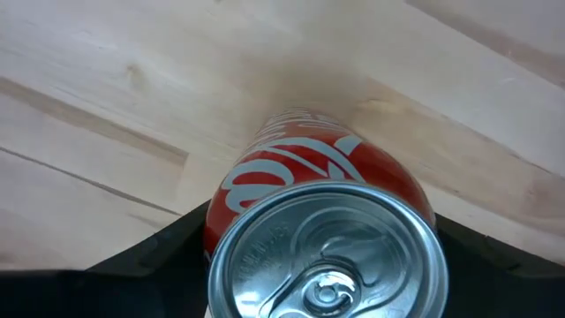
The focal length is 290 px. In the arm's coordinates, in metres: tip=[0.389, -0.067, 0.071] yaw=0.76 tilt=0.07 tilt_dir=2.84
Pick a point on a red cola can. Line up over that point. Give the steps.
Red cola can: pixel (328, 252)
Where the gripper would land: (311, 212)
Error right in the image ≈ 0.003 m
Error up in the image ≈ 0.010 m (measured in the arm's xy plane; from this camera angle, the point appears below the landing spot)
Image right, in the arm's axes = (cos(yaw), sin(yaw)) = (cos(0.76), sin(0.76)) = (0.725, 0.689)
Image up, in the arm's axes = (-sin(yaw), cos(yaw)) = (-0.689, 0.725)
Move = error right · image right + error up · image up = 0.003 · (0.725, 0.689) + 0.010 · (-0.689, 0.725) = (-0.005, 0.009) m
Goal = tip + move = (0.389, -0.067) + (-0.005, 0.009) = (0.384, -0.058) m
Distance to move = √((-0.005)² + 0.009²) = 0.010 m
Lined up to begin with (within 0.02 m)? 0.010 < 0.02, so yes
